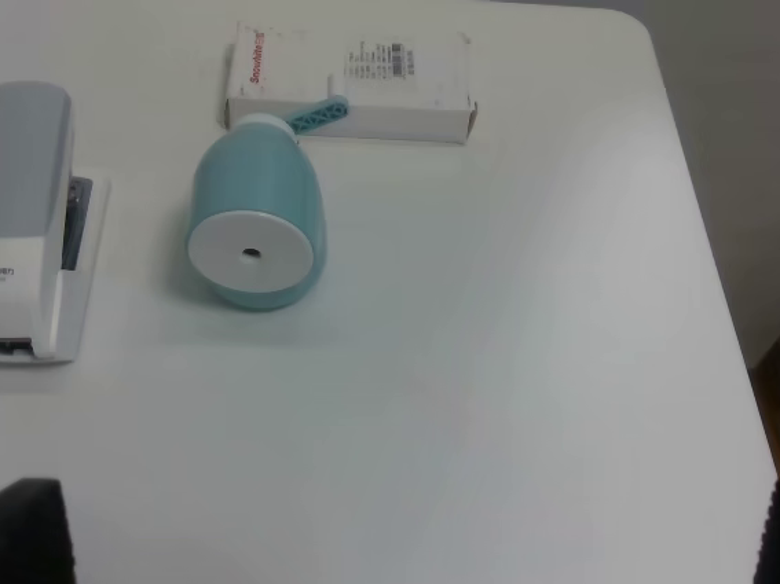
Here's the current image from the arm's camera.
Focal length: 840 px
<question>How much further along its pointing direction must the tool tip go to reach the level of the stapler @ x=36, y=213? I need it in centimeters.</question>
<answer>29.4 cm</answer>
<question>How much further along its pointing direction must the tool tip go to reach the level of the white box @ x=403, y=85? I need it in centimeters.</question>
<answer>44.5 cm</answer>
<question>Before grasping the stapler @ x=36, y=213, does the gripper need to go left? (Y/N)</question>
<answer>Y</answer>
